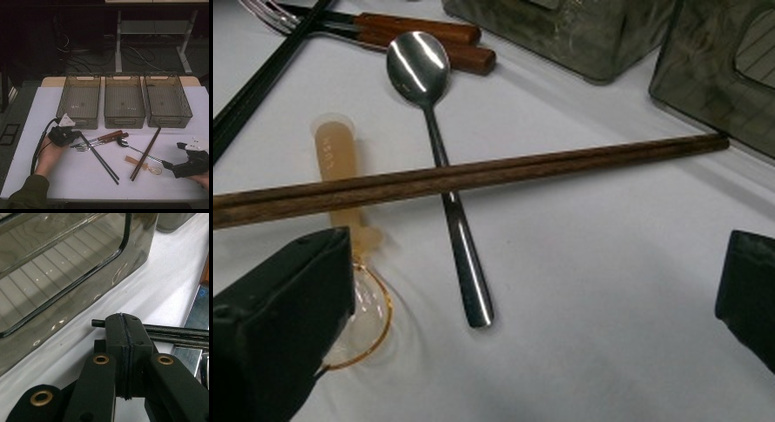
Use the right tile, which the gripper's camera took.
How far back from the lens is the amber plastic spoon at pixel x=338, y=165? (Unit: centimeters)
It's about 17.6 centimeters away.
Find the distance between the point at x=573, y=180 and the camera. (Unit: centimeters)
Depth: 17.5 centimeters.
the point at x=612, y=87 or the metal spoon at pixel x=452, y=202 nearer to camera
It looks like the metal spoon at pixel x=452, y=202 is nearer.
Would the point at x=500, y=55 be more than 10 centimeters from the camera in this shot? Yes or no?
Yes
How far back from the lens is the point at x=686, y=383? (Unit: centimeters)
12.0 centimeters.
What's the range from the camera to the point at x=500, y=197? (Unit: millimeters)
The camera is 171 millimeters from the point at x=500, y=197.
